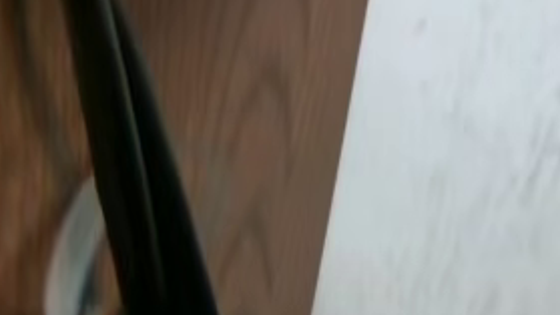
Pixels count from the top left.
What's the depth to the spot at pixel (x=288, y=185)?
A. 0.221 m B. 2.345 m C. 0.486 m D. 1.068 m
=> C
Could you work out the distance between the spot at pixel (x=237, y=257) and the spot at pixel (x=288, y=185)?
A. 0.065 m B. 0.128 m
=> A
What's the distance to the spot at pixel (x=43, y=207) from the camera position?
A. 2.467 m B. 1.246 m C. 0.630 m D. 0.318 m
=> D
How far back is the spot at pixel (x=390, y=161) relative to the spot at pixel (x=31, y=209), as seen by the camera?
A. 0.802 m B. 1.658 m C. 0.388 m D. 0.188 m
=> D
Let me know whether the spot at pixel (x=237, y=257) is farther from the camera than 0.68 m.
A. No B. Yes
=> A
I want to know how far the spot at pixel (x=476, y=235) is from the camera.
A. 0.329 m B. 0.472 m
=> B
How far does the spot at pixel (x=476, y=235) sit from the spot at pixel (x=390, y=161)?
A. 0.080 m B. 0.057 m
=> A
